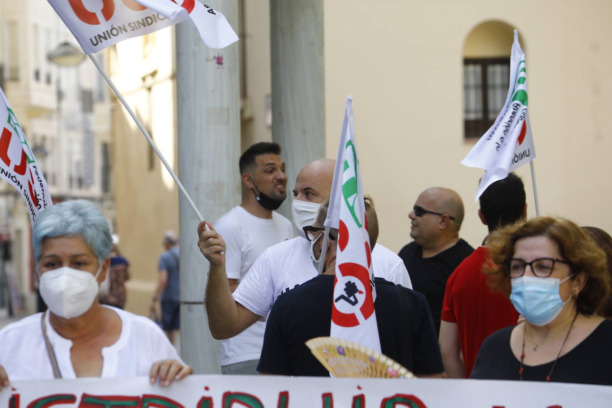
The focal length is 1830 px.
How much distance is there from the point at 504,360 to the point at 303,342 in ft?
2.64

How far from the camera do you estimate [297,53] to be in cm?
1488

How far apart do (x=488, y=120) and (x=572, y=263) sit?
2066 cm

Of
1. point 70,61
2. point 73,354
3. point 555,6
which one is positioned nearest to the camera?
point 73,354

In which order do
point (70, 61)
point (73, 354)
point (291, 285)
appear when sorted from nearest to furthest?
point (73, 354) → point (291, 285) → point (70, 61)

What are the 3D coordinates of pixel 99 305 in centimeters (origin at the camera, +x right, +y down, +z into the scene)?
(-68, 33, 600)

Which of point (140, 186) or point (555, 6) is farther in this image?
point (140, 186)

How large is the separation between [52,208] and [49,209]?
2 cm

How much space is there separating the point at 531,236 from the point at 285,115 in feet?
27.8

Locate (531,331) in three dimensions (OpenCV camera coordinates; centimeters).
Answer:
(79, 45, 646)

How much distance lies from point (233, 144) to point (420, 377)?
558 cm

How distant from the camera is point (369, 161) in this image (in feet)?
83.4

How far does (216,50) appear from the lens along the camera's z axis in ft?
40.3

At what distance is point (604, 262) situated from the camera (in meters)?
6.55

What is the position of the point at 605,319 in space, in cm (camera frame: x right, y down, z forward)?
(104, 40, 635)

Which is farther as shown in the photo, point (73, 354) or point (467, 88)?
point (467, 88)

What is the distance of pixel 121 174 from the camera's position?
129ft

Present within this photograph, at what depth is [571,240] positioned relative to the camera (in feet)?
21.0

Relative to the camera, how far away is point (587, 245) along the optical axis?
6463 millimetres

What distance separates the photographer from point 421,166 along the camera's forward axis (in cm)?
2570

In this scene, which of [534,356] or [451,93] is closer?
[534,356]

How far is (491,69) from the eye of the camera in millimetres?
26839

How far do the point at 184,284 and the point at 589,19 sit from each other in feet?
47.2
